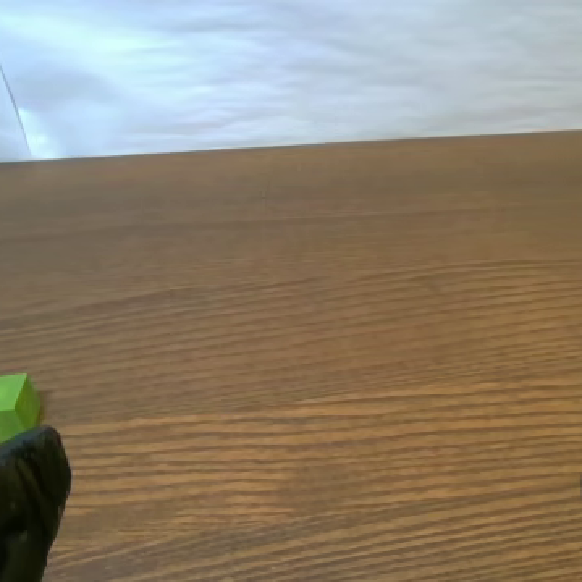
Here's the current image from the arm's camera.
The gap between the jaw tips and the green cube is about 25.8 centimetres.
